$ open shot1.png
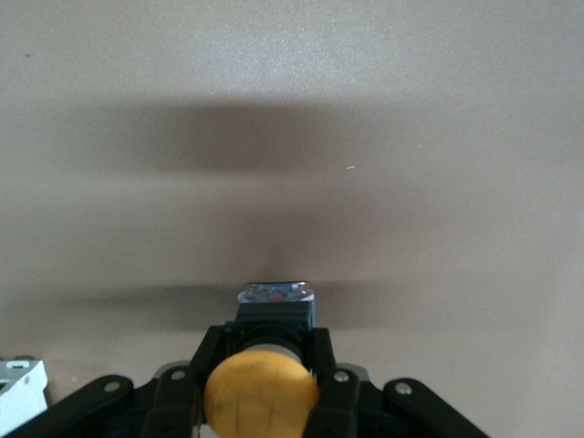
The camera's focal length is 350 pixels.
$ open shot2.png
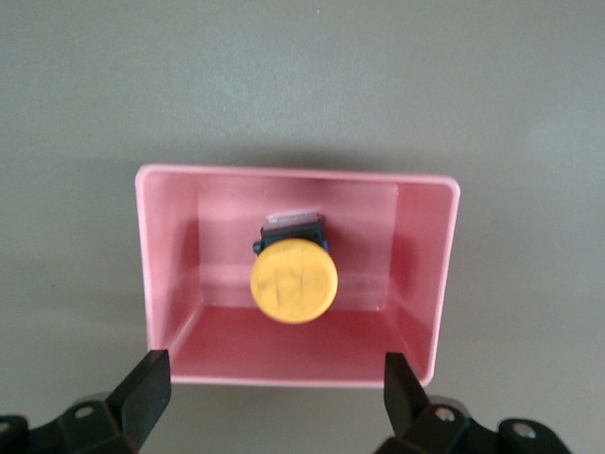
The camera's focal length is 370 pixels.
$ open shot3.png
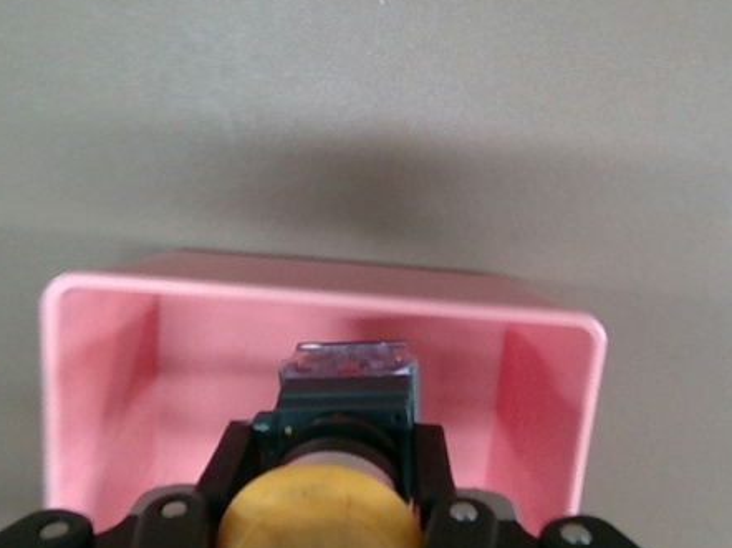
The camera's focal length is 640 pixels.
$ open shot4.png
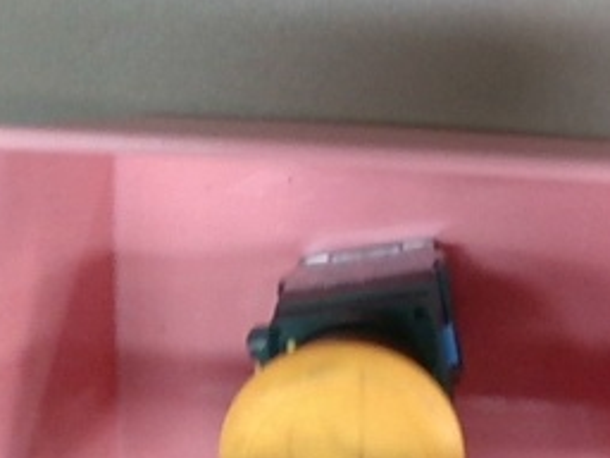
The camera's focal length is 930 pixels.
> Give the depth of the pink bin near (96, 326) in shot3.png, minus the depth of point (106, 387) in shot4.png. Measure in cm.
-4.6
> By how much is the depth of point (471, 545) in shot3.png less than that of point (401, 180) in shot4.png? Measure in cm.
10.2
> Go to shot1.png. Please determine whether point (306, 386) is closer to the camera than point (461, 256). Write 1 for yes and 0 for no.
1
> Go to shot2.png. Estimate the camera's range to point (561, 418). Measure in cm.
27.7
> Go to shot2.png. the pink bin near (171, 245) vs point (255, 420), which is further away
point (255, 420)
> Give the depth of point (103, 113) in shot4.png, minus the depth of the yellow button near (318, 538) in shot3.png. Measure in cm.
10.1
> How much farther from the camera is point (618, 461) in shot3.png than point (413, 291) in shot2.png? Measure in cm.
4.6
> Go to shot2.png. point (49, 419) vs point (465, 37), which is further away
point (49, 419)
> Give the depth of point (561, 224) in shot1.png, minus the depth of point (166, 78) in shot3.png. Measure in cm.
-3.5
